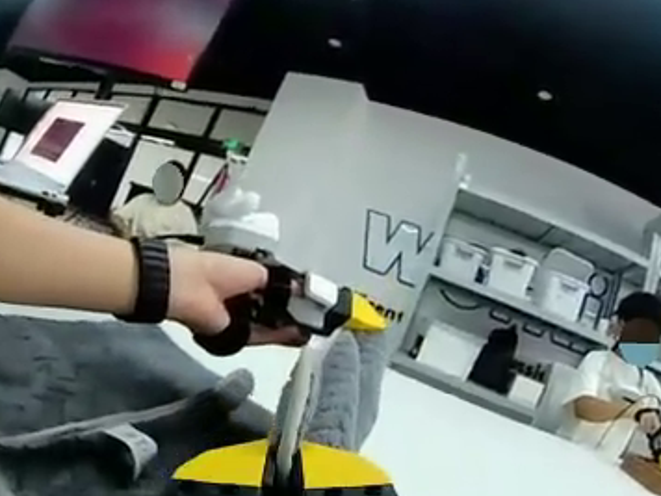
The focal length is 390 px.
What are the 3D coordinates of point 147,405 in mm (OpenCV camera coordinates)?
(-148, 131, 280)

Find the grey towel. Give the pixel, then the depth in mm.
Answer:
[56, 398], 214 mm

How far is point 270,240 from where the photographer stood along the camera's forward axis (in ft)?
1.14

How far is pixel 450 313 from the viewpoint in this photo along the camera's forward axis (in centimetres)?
275.2

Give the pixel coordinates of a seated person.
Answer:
(622, 376)

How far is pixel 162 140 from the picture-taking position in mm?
4280

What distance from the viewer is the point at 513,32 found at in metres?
2.03

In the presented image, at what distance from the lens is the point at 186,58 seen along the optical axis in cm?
69.0

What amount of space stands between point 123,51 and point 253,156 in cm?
246.9

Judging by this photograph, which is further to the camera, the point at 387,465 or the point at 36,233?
the point at 387,465

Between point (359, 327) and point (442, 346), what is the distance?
85.39 inches

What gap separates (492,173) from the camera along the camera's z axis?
2892 millimetres

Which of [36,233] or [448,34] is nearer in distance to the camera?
[36,233]

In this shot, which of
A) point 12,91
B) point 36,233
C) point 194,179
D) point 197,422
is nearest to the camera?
point 36,233

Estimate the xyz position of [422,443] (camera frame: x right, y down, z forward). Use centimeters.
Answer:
(14.8, 29.0, 53.2)

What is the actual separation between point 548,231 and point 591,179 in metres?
0.96

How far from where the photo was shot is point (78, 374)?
262mm

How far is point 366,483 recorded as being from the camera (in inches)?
3.25

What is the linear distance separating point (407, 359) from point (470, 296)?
855 mm
